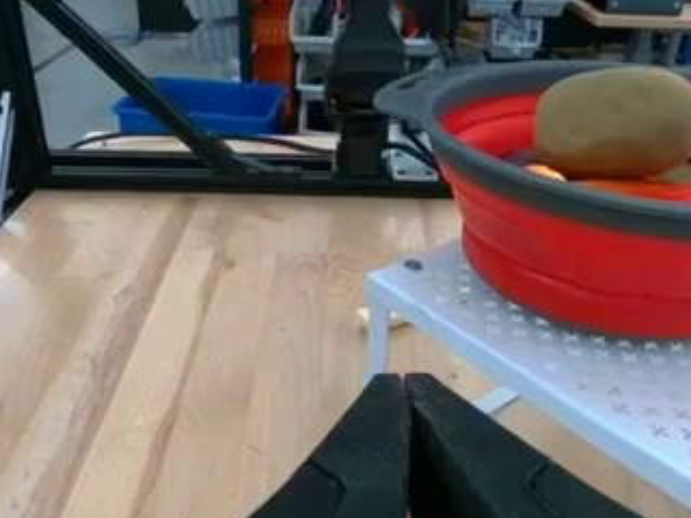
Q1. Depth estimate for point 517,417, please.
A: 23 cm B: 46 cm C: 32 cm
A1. B

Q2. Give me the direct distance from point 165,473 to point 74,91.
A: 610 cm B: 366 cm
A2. B

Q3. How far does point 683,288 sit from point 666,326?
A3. 3 cm.

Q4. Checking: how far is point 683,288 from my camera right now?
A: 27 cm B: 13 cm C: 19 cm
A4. A

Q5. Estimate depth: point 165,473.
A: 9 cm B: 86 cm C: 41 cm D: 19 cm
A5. C

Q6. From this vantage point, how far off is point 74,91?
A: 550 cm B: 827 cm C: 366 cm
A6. C

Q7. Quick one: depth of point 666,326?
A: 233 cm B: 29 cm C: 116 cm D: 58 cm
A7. B

